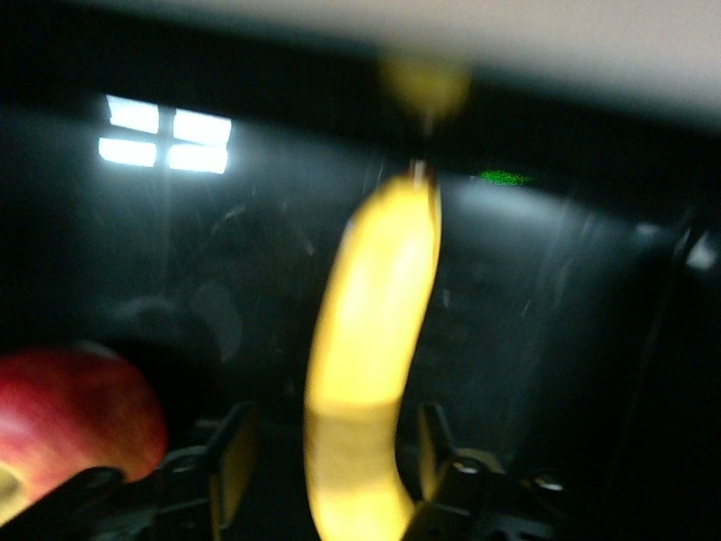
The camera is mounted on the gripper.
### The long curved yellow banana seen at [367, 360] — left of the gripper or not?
No.

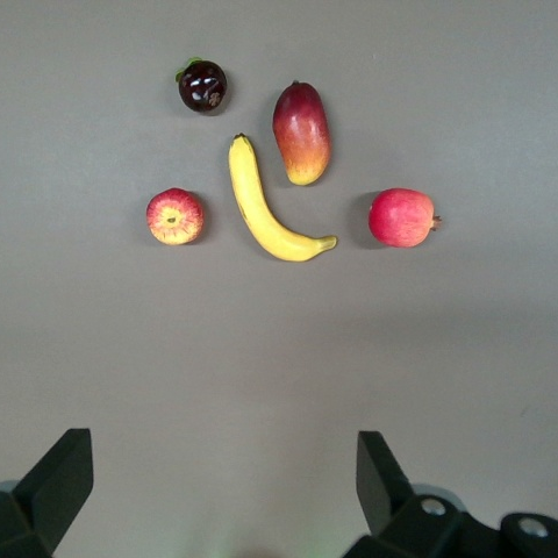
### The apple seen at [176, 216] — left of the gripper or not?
Yes.

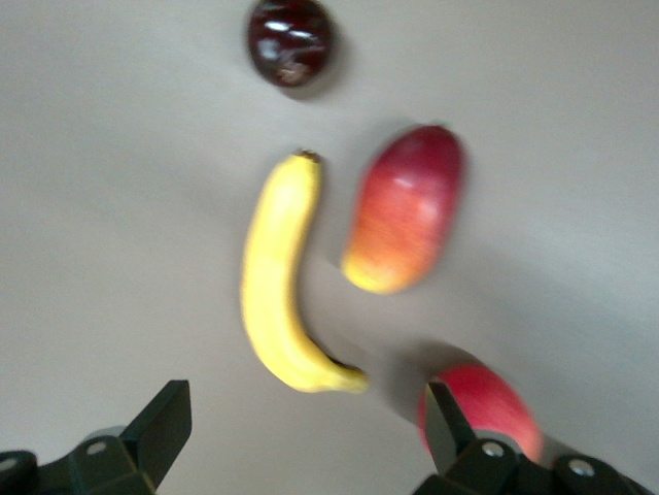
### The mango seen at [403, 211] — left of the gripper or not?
No.

